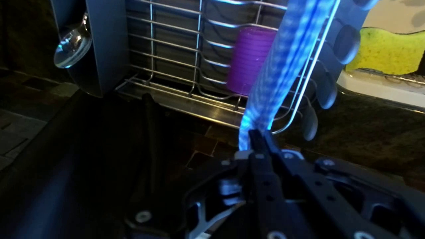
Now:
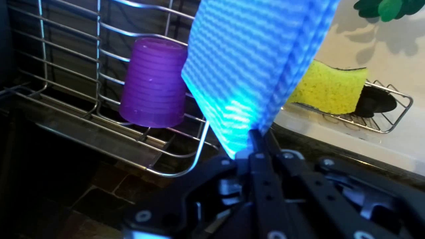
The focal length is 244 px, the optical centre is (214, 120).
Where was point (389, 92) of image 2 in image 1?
out of view
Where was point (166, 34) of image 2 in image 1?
[256, 22]
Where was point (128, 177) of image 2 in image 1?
[218, 144]
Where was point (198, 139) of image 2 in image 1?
[281, 106]
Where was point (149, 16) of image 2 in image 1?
[241, 10]
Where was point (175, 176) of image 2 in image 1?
[274, 133]
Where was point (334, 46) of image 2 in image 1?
[390, 13]
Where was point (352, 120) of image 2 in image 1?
[413, 79]
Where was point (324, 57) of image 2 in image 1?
[380, 24]
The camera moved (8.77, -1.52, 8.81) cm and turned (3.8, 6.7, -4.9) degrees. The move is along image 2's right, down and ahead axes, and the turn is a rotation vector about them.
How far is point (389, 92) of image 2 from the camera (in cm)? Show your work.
Same point in image 1: out of view, so can't triangulate
Depth ~ 38.0 cm
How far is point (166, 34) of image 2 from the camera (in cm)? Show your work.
Same point in image 1: (256, 22)
Lens distortion: small
Without the rotation = (256, 22) rotated by (-3.8, -6.7, 4.9) degrees = (234, 44)
Shift in x = 234 - 166 = 68 px
Pixels from centre = 234 - 214 = 20 px
Depth = (focal length * move right - pixels from centre * move ahead) / shift = (244 * 8.77 - 20 * 8.81) / 68 = (2139.88 - 176.2) / 68 = 1963.68 / 68 = 28.9 cm
